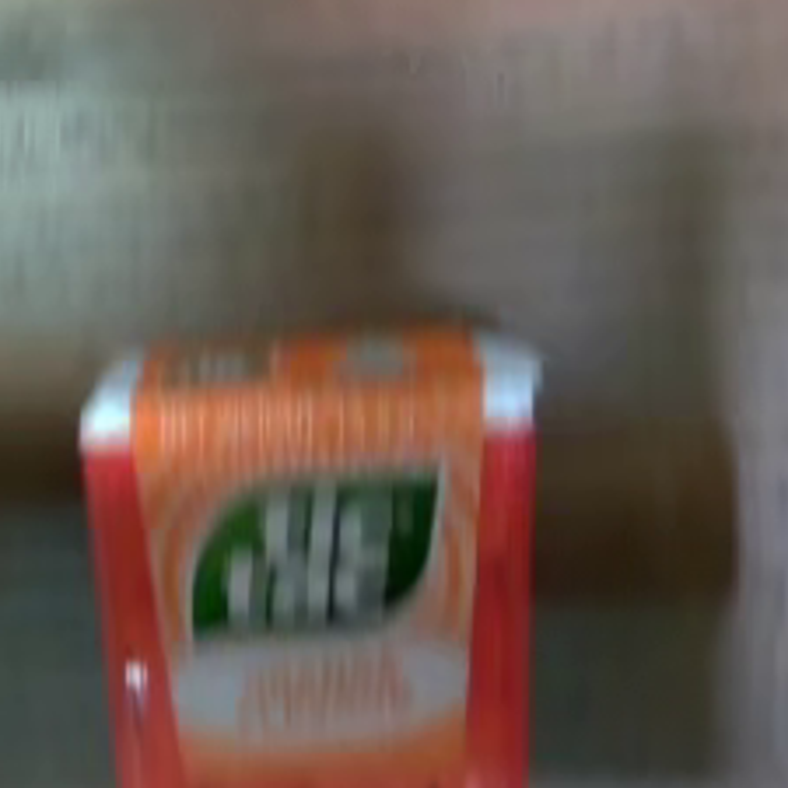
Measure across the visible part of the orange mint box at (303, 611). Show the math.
Real size ~ 3.6 cm
Opposite edges: (103, 611), (527, 611)
Size in pixels = 527 - 103 = 424 px
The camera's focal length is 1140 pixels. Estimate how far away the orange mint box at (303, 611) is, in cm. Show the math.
Distance from the camera = focal length * real size / size in pixels = 1140 * 3.6 / 424 = 9.7 cm
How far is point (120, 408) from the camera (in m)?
0.093
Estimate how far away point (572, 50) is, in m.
0.102
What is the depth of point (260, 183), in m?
0.105
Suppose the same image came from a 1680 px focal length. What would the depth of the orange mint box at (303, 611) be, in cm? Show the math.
Distance from the camera = focal length * real size / size in pixels = 1680 * 3.6 / 424 = 14.3 cm
